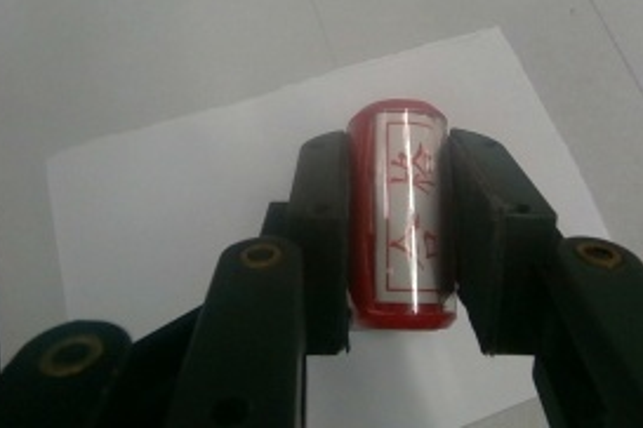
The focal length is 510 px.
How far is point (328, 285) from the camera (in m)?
0.076
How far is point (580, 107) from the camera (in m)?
0.161
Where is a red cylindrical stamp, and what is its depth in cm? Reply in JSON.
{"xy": [399, 245], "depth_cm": 8.6}
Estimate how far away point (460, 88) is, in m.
0.160
